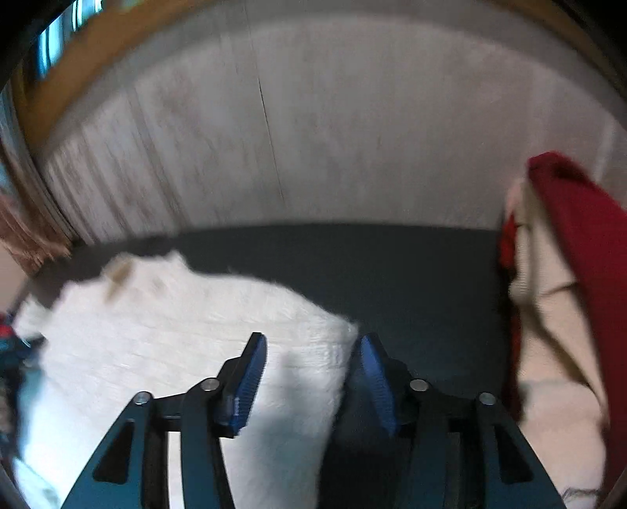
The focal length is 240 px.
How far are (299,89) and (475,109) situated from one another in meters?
0.163

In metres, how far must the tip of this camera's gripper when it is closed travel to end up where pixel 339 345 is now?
0.042

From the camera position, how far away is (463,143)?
6.96 inches

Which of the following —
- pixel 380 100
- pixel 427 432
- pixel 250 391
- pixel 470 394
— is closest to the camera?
pixel 427 432

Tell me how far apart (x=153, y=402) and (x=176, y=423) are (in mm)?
12

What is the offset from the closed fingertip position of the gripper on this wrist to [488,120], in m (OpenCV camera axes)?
(0.168, -0.177, 0.022)

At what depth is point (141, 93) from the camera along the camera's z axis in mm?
158

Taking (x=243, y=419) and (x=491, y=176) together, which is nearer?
(x=243, y=419)

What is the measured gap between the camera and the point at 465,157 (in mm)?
186

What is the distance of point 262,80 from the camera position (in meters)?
0.161

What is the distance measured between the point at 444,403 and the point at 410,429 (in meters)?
0.016

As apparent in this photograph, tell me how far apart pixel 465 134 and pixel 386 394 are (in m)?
0.229

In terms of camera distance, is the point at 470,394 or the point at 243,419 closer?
the point at 243,419

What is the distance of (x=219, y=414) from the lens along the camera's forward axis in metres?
0.064

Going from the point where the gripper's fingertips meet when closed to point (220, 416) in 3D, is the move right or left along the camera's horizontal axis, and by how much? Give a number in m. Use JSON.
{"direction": "left", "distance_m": 0.031}

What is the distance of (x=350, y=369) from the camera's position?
0.492 ft

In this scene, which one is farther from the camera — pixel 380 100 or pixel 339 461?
pixel 380 100

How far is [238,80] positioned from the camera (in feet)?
0.528

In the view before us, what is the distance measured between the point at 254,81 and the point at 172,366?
0.251m

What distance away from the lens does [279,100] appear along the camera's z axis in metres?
0.176

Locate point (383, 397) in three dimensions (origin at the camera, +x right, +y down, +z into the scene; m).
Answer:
(0.027, 0.049, 0.080)

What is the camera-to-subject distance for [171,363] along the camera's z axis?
159 millimetres

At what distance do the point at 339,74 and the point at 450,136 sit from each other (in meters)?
0.115

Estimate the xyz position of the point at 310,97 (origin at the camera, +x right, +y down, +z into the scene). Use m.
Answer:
(-0.002, -0.148, 0.172)

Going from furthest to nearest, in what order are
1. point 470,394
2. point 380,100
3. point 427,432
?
point 380,100 → point 470,394 → point 427,432

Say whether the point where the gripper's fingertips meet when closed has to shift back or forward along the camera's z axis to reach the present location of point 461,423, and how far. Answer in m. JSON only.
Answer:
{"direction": "back", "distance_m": 0.073}

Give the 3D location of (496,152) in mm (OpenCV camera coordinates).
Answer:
(187, -118, 171)
